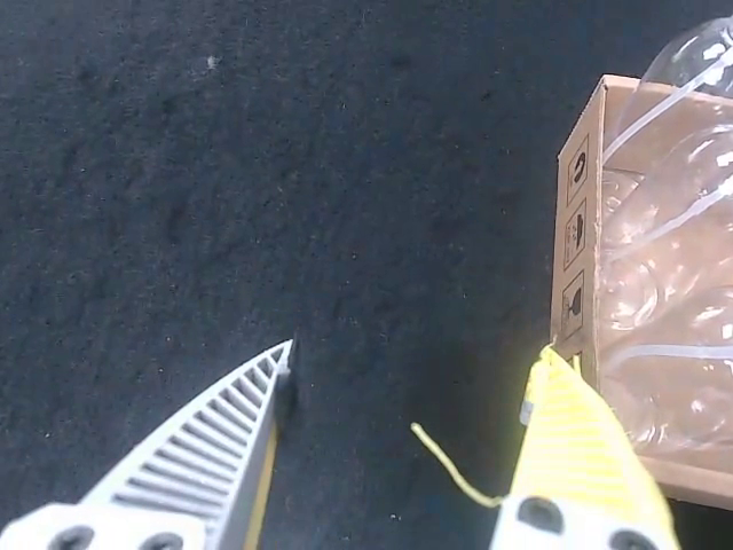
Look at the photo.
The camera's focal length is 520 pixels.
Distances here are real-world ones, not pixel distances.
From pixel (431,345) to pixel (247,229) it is 9.9 cm.
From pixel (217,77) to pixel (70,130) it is 7.9 cm.
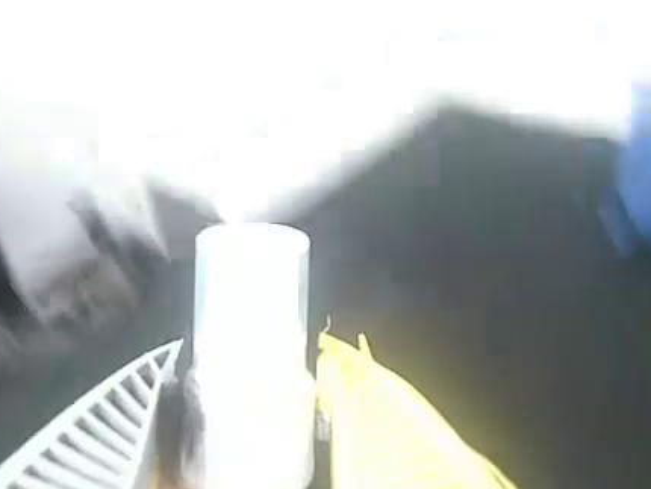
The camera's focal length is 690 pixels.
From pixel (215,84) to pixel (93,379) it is 73.4 cm.
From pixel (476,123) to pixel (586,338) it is 37.6 cm.
